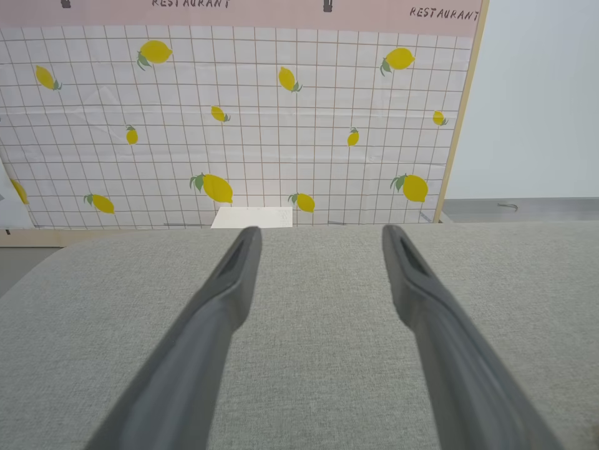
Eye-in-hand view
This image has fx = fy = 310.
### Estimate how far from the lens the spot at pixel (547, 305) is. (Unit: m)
0.270 m.

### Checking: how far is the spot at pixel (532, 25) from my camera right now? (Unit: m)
0.786 m.

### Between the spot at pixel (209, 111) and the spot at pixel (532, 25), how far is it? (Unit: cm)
92.3 cm.

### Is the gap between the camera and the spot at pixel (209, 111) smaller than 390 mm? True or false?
False.

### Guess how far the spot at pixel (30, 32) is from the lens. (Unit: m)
0.662 m.

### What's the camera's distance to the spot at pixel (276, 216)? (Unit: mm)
884 mm.

